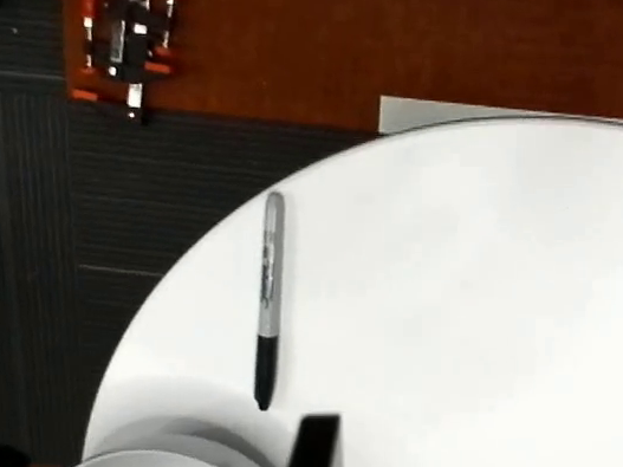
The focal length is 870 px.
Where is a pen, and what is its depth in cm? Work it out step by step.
Location: (268, 324)
Endpoints: (264, 409), (276, 192)
Apparent span = sqrt((276 - 264)^2 + (409 - 192)^2) = 217 px
Real span: about 13.8 cm
Distance from the camera = focal length * real span / apparent span = 870 * 13.8 / 217 = 55.3 cm
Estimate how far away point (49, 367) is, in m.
1.379
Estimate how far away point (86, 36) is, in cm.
117.0
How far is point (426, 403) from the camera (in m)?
0.552
